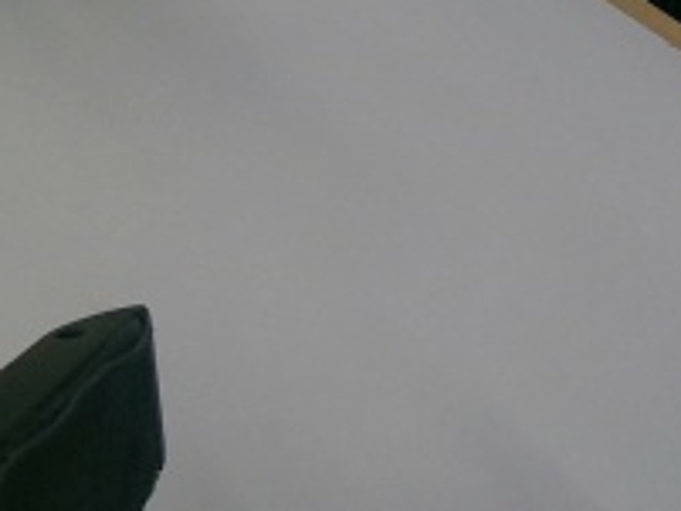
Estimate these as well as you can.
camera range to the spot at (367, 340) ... 204 mm
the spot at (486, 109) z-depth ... 311 mm
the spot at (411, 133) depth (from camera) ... 284 mm
